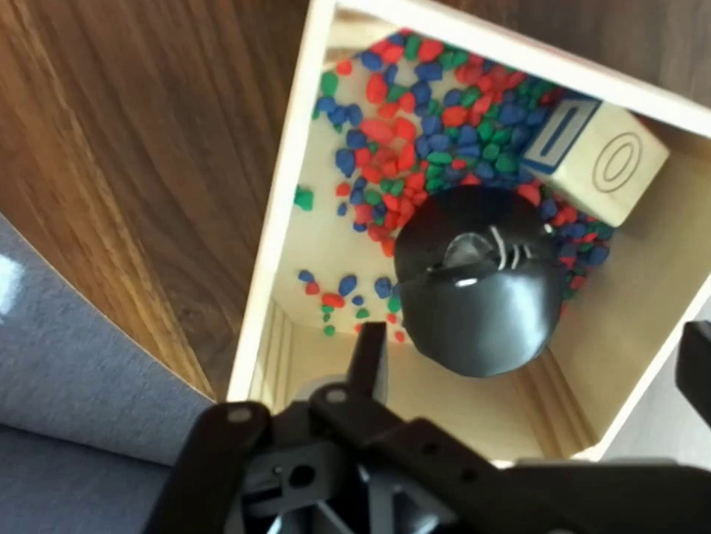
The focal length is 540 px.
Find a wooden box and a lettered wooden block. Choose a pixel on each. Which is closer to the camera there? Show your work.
Wooden box: at (547, 410), depth ≈ 21.5 cm
Lettered wooden block: at (594, 154), depth ≈ 16.1 cm
Depths: 16.1 < 21.5
Closer to the camera: lettered wooden block
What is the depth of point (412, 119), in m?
0.180
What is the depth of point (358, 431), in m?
0.101
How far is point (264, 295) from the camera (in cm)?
13.5
